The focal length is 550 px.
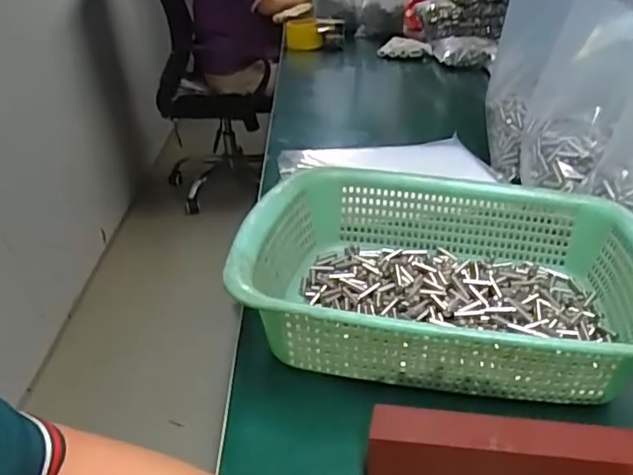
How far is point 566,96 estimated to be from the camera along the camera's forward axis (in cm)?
60.0

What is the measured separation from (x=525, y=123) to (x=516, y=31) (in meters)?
0.106

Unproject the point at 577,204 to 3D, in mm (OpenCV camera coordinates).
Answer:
(226, -29, 459)

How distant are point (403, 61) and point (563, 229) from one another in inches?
39.21

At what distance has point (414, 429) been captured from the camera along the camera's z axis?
0.280 meters

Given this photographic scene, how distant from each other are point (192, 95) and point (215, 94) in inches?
3.69

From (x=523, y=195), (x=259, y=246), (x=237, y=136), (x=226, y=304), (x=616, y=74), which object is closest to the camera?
(x=259, y=246)

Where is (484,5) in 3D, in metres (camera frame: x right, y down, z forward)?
(0.404, -0.539, 1.350)

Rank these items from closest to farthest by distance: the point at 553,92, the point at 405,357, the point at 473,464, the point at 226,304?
1. the point at 473,464
2. the point at 405,357
3. the point at 553,92
4. the point at 226,304

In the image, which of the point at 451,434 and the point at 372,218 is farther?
the point at 372,218

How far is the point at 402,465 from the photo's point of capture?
11.11 inches

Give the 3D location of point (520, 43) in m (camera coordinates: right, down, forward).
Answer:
(0.248, -0.230, 0.674)

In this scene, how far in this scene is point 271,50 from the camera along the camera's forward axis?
223.2cm

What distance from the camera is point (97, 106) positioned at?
2.722 m

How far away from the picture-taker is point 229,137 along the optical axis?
8.174ft

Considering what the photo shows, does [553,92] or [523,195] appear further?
[553,92]

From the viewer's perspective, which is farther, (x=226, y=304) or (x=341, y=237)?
(x=226, y=304)

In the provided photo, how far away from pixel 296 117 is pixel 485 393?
0.690 meters

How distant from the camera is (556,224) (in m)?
0.468

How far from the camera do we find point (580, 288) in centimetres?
45.1

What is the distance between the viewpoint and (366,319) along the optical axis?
31.0 centimetres

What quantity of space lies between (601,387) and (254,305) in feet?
0.728

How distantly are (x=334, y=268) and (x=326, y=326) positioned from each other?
148 mm
